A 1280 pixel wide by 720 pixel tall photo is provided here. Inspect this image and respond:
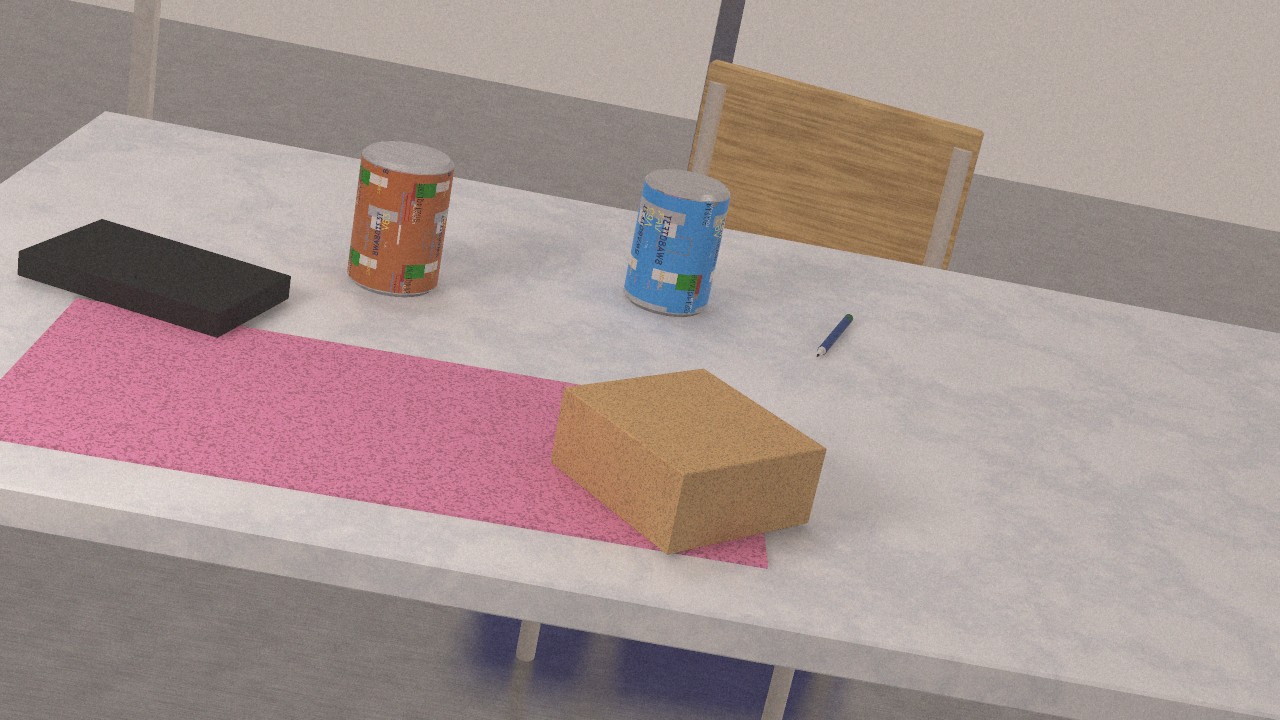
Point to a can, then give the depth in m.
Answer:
[676,242], 1.376 m

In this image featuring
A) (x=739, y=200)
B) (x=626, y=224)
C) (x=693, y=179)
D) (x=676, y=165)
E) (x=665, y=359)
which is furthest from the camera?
(x=676, y=165)

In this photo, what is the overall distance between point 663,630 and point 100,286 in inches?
20.30

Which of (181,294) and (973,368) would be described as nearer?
(181,294)

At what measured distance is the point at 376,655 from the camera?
2383mm

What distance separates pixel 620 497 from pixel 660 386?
0.099 m

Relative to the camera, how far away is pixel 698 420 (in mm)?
1069

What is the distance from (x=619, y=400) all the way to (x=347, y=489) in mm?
185

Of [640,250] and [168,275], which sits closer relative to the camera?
[168,275]

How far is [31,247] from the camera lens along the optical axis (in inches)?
48.27

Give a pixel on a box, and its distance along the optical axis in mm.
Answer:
[686, 458], 1013 mm

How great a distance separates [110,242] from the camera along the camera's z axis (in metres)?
1.264

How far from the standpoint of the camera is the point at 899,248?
2.452 meters

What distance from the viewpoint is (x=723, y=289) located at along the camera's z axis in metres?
1.495

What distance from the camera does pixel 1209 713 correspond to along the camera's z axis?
975 mm

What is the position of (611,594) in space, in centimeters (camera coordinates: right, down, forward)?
(-1.7, 13.7, 96.2)

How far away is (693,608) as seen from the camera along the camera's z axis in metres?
0.965

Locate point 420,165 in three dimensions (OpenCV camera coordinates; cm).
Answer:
(-17.2, -15.2, 129.5)

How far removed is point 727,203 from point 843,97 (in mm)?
1085
